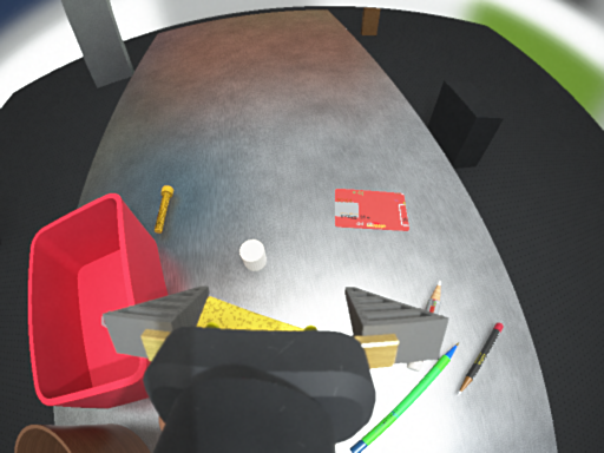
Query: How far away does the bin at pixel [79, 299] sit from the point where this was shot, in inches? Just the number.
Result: 10.3
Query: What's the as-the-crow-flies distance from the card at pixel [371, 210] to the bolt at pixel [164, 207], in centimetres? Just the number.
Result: 24.4
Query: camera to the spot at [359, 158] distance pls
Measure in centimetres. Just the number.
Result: 37.1
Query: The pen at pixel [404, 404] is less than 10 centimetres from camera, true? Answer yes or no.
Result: No.
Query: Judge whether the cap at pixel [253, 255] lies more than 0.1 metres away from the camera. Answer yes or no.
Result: Yes.
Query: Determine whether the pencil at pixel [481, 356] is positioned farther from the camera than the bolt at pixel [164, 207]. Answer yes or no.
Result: No.
